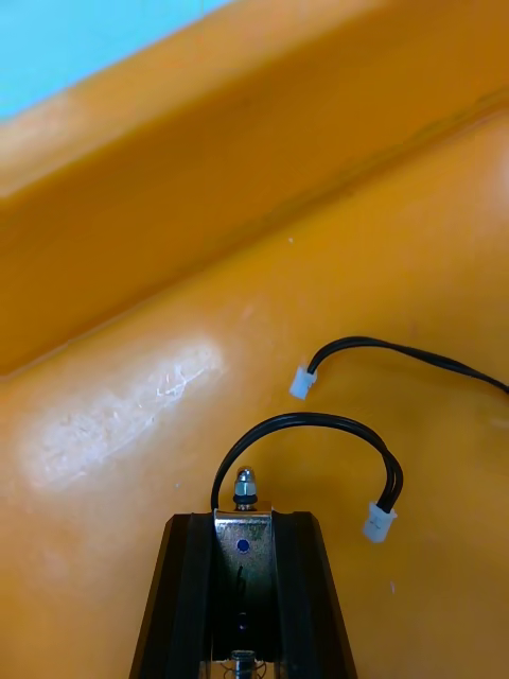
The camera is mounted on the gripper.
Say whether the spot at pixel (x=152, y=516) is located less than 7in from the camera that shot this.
Yes
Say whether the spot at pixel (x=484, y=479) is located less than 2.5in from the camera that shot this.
No
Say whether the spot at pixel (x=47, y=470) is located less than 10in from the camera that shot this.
Yes
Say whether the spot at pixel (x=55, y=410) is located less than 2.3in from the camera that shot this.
No
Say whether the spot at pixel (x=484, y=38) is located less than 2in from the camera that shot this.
No
